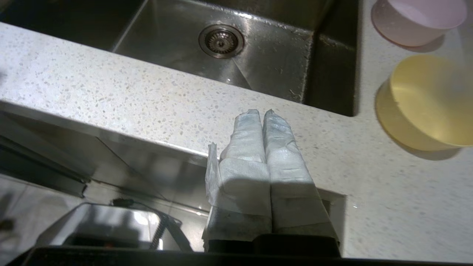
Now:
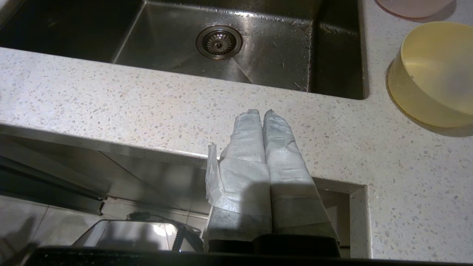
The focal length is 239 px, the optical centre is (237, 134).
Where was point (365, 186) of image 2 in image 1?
[345, 196]
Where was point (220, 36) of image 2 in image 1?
[223, 35]
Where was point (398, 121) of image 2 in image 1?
[381, 140]
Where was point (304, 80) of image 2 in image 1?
[299, 88]
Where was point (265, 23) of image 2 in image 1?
[267, 27]
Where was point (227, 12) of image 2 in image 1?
[232, 12]
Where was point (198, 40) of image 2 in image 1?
[201, 36]
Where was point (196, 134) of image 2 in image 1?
[196, 132]
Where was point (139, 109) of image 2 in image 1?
[144, 102]
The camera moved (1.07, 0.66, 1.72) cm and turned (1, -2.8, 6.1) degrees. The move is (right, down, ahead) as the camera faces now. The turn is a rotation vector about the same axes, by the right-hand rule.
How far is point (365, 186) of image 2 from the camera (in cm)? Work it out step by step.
Same point in image 1: (345, 196)
Lens distortion: small
Without the rotation = (345, 196) rotated by (-1, 2.8, -6.1) degrees = (366, 189)
Disparity in y = 189 − 186 = 3 px, too small to triangulate
Depth ≈ 21.3 cm
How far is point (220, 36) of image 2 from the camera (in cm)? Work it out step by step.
Same point in image 1: (223, 35)
Lens distortion: small
Without the rotation = (223, 35) rotated by (-1, 2.8, -6.1) degrees = (225, 42)
Disparity in y = 42 − 36 = 6 px, too small to triangulate
Depth ≈ 57.4 cm
